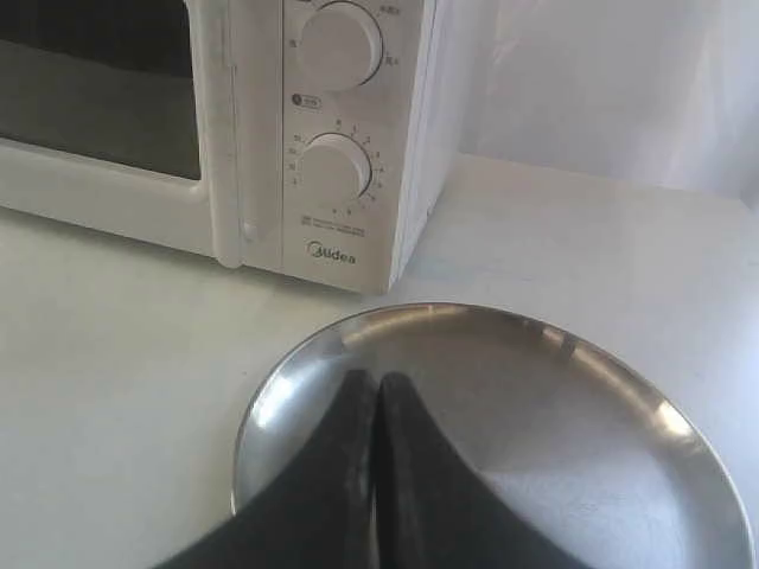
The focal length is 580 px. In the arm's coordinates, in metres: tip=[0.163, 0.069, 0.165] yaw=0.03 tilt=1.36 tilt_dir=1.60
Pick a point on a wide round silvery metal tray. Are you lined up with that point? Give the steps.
Wide round silvery metal tray: pixel (578, 443)
Going straight down, the gripper lands: below the picture
Gap right in the picture ≈ 0.128 m
Gap up in the picture ≈ 0.151 m
Picture right, in the arm's axes = (cos(yaw), sin(yaw)) = (cos(0.03), sin(0.03)) = (1.000, 0.030)
Picture up, in the arm's axes = (-sin(yaw), cos(yaw)) = (-0.030, 1.000)
Move = gap right · picture right + gap up · picture up = 0.128 · (1.000, 0.030) + 0.151 · (-0.030, 1.000) = (0.123, 0.155) m
Goal = tip + move = (0.163, 0.069) + (0.123, 0.155) = (0.286, 0.224) m
Distance to move = √(0.123² + 0.155²) = 0.198 m
Lined up (within 0.02 m)? 0.198 ≥ 0.02, so no
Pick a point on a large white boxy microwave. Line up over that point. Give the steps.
Large white boxy microwave: pixel (273, 135)
Going straight down, the gripper lands: below the picture
Gap right in the picture ≈ -0.064 m
Gap up in the picture ≈ 0.276 m
Picture right, in the arm's axes = (cos(yaw), sin(yaw)) = (cos(0.03), sin(0.03)) = (1.000, 0.030)
Picture up, in the arm's axes = (-sin(yaw), cos(yaw)) = (-0.030, 1.000)
Move = gap right · picture right + gap up · picture up = -0.064 · (1.000, 0.030) + 0.276 · (-0.030, 1.000) = (-0.072, 0.274) m
Goal = tip + move = (0.163, 0.069) + (-0.072, 0.274) = (0.091, 0.343) m
Distance to move = √((-0.072)² + 0.274²) = 0.283 m
Lined up to begin with (within 0.02 m)? 0.283 ≥ 0.02, so no
